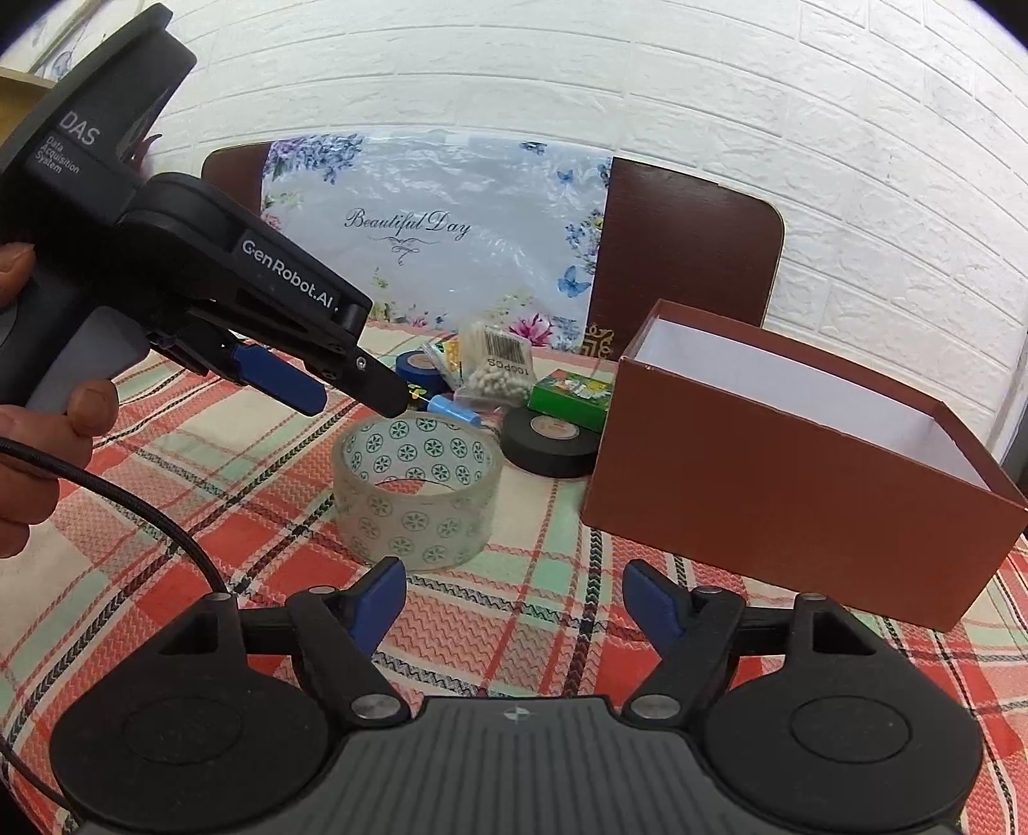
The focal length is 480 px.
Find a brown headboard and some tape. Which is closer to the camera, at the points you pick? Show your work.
Brown headboard: pixel (683, 239), depth ≈ 46.9 cm
Tape: pixel (416, 476), depth ≈ 26.6 cm
Depths: 26.6 < 46.9
Closer: tape
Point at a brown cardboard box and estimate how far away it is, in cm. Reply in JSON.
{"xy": [758, 453], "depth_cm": 21.0}
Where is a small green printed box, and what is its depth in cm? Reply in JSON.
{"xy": [576, 398], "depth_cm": 34.6}
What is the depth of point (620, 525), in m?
0.266
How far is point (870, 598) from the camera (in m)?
0.221
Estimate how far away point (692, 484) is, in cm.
23.4
